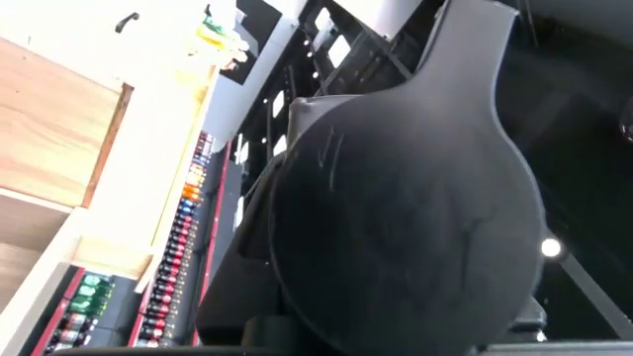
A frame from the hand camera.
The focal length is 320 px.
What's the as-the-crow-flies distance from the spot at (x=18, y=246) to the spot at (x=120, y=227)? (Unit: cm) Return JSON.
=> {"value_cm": 19.3}
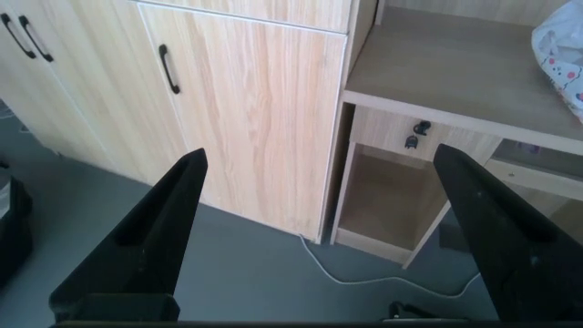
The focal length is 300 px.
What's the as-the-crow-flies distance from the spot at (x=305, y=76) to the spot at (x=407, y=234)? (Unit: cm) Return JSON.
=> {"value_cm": 70.6}
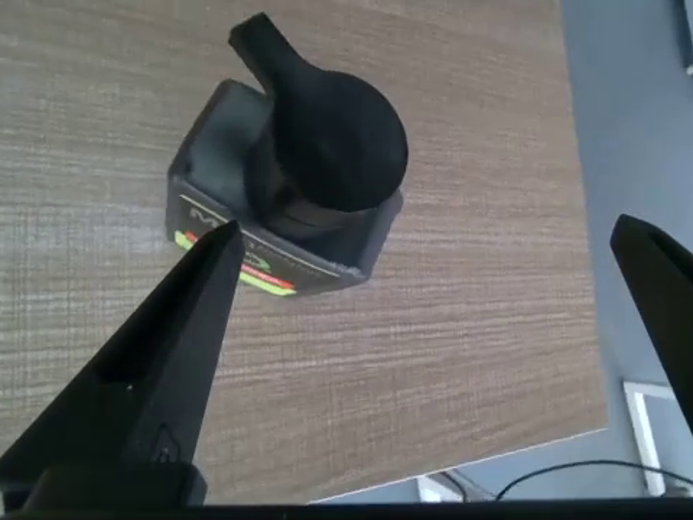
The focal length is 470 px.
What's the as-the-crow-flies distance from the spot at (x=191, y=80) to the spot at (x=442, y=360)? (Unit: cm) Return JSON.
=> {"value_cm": 18.9}
